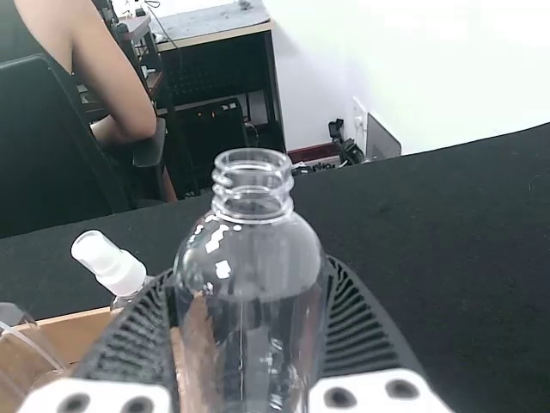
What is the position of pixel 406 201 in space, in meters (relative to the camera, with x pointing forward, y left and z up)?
(0.388, -0.136, 0.002)

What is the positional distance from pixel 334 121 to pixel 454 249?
1.294 metres

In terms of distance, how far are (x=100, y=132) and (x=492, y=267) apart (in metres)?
0.696

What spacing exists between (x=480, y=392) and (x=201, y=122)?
1.309 meters

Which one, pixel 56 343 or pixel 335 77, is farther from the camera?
pixel 335 77

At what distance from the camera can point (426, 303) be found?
0.297m

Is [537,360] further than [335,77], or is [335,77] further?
[335,77]

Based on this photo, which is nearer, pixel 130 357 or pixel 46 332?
pixel 130 357

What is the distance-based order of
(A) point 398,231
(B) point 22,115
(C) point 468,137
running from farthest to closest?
(C) point 468,137
(B) point 22,115
(A) point 398,231

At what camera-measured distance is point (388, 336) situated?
9.0cm

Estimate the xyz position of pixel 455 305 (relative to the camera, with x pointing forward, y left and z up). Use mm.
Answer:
(292, -139, -75)

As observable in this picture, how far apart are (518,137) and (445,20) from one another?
425mm

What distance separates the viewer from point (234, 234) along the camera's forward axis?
10.6 centimetres

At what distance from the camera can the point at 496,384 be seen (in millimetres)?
245

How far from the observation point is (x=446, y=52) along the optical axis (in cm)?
77.5

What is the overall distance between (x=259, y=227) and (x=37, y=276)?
1.288ft

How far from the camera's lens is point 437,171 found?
41.3cm

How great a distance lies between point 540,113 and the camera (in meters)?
0.572

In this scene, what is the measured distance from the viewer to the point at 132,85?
2.337 ft

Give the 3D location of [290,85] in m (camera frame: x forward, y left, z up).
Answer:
(1.513, -0.084, 0.458)

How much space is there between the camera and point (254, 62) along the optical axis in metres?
1.533

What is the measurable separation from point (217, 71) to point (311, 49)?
368mm

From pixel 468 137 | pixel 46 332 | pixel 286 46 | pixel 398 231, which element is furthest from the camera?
pixel 286 46
